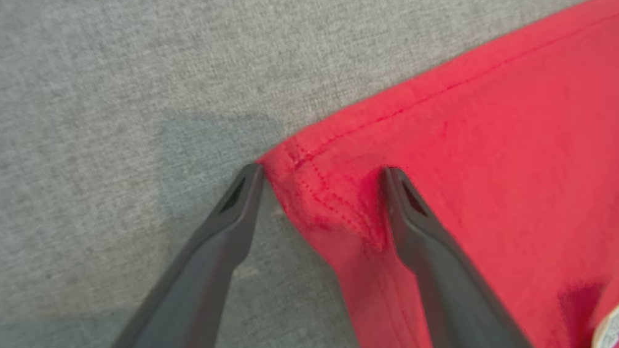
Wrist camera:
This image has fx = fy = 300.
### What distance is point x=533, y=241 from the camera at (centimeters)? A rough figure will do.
12 cm

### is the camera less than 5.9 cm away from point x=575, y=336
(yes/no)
no

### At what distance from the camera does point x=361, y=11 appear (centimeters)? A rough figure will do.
9 cm

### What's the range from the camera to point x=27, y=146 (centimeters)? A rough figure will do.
8 cm

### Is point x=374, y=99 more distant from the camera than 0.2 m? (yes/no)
no

